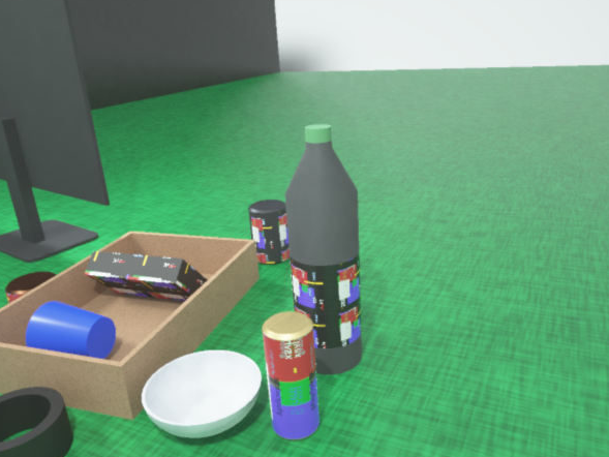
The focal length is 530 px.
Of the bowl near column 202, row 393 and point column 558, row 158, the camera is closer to the bowl near column 202, row 393.
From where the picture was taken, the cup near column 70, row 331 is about 689 millimeters away.
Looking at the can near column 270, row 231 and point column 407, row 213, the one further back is point column 407, row 213.
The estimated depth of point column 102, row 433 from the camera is 601 millimeters.
